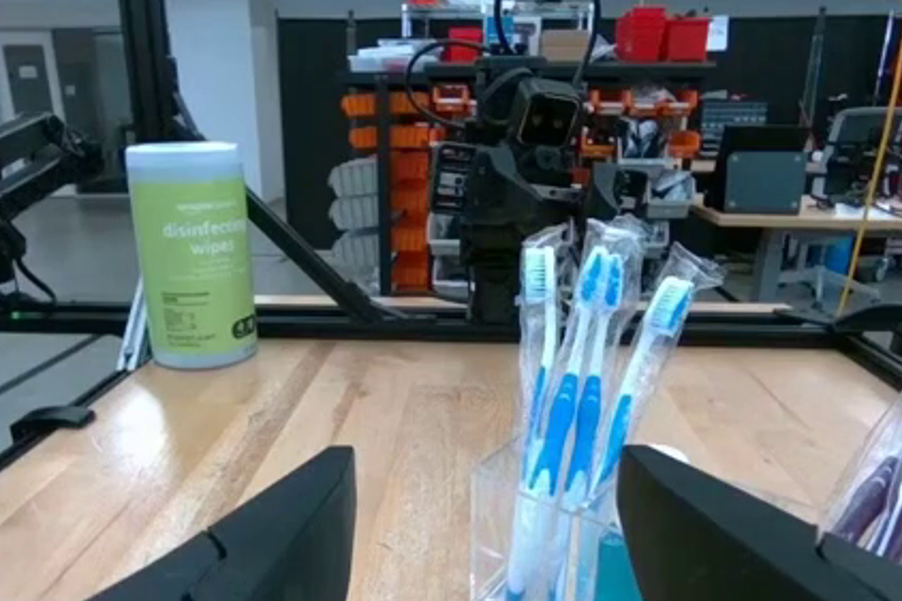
Q1. Which way is the handle at (561, 411) from the gripper, left or right?
A1. Right.

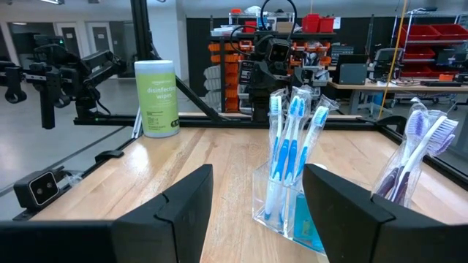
Q2. Which way is the blue-and-white toothbrush at (300, 112) from the gripper, left or right?
A2. Right.

